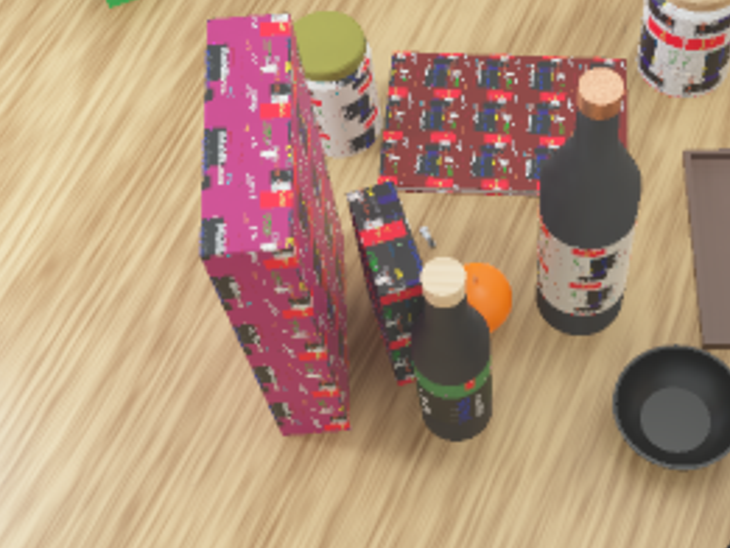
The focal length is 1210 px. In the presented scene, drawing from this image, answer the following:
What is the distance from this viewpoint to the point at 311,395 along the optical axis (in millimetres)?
949

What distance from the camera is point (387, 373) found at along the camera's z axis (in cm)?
103.8

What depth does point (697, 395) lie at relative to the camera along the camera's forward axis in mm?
992

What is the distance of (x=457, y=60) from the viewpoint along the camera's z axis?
1.179 meters

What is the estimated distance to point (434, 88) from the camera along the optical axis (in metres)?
1.166

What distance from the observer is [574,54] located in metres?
1.181

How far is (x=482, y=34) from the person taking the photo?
1.204m

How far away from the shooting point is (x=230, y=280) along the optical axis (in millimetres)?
785

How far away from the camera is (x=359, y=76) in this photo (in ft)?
3.467
